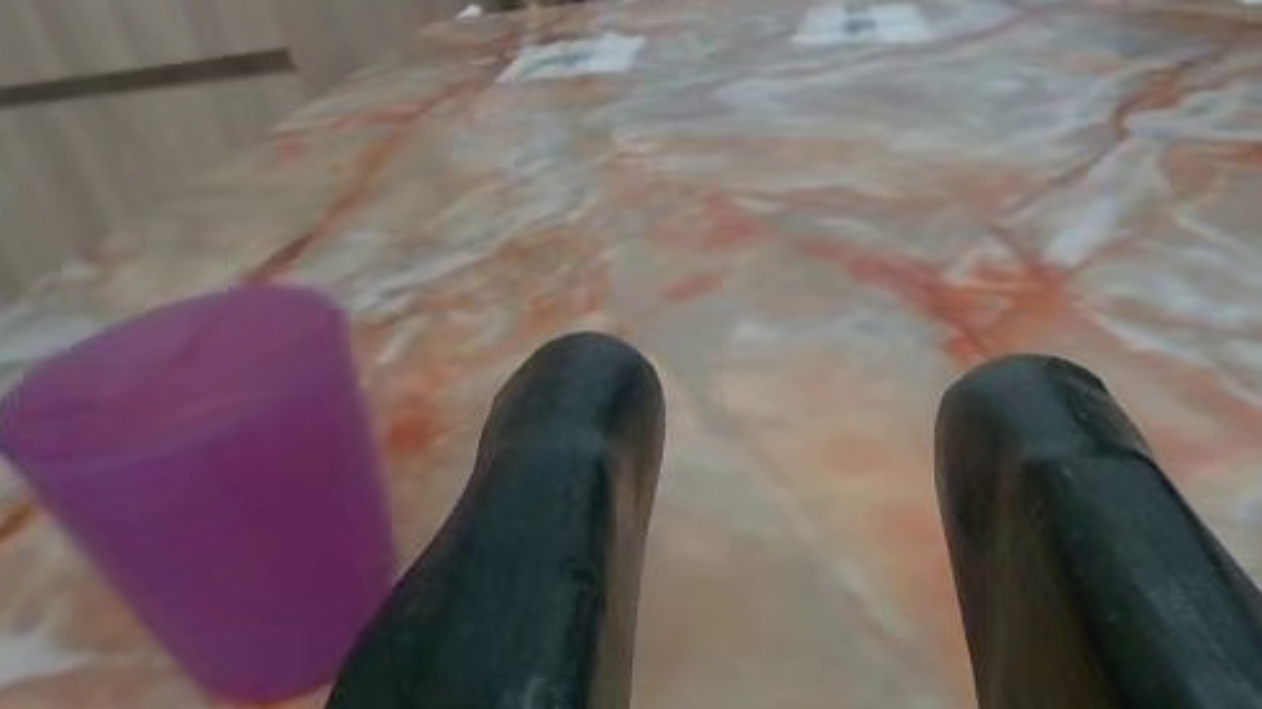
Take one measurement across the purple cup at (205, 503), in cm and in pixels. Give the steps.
Real span: about 6.6 cm
Opposite edges: (113, 582), (356, 374)
Apparent span = sqrt((356 - 113)^2 + (582 - 374)^2) = 320 px
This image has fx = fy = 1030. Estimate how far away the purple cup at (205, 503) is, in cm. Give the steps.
Distance = focal length * real span / apparent span = 1030 * 6.6 / 320 = 21.2 cm
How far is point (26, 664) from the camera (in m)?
0.274
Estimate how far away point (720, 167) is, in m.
0.524
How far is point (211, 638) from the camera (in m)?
0.232
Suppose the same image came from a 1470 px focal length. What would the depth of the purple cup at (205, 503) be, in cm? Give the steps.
Distance = focal length * real span / apparent span = 1470 * 6.6 / 320 = 30.3 cm
